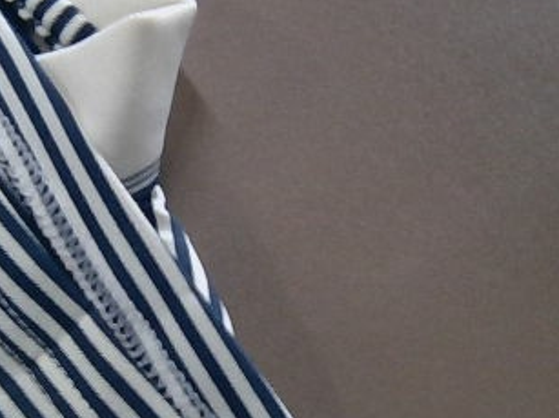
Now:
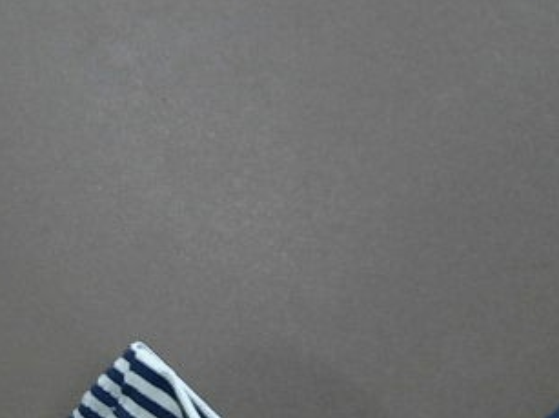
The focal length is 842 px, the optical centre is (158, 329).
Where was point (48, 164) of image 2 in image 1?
out of view
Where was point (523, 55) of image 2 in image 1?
out of view
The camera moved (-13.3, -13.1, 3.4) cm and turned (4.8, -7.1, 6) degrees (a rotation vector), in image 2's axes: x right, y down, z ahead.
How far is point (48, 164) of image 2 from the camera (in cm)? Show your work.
Match in image 1: out of view, so can't triangulate
Depth: about 26.4 cm
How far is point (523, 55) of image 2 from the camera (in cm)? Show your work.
Match in image 1: out of view, so can't triangulate
Depth: about 24.8 cm
